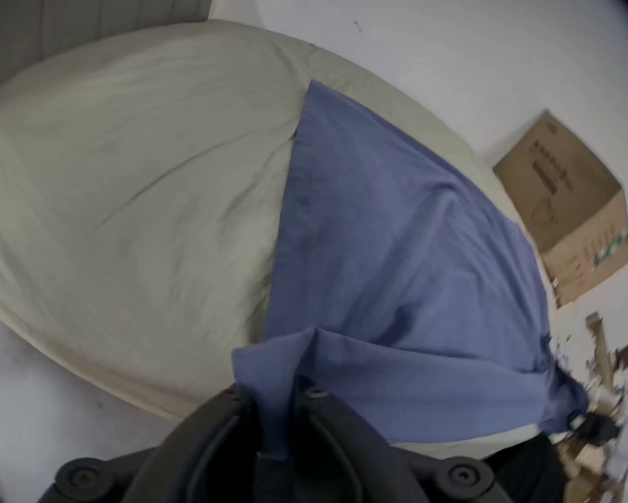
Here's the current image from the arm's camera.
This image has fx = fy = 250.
**Question:** Pixel (336, 436) or pixel (338, 344): which one is farther away from the camera? Return JSON.
**Answer:** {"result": "pixel (338, 344)"}

**Question:** Could you estimate how far pixel (177, 78) is from the camera, in inches? Return JSON.
**Answer:** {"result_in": 8.7}

**Question:** Quick one: depth of pixel (207, 412), in inches? Return JSON.
**Answer:** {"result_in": 2.6}

**Question:** Find the distance between pixel (419, 101) and the camera. [inches] Return JSON.
**Answer:** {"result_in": 37.2}

**Question:** Let me know the depth of pixel (243, 408). [inches] Return JSON.
**Answer:** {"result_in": 2.9}

**Question:** Checking: how far is pixel (251, 265) from my camera right now, in inches? Return JSON.
**Answer:** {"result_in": 5.1}

**Question:** I need the actual distance from pixel (336, 436) to pixel (243, 408), not the on-screen one. [inches] Return JSON.
**Answer:** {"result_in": 1.4}

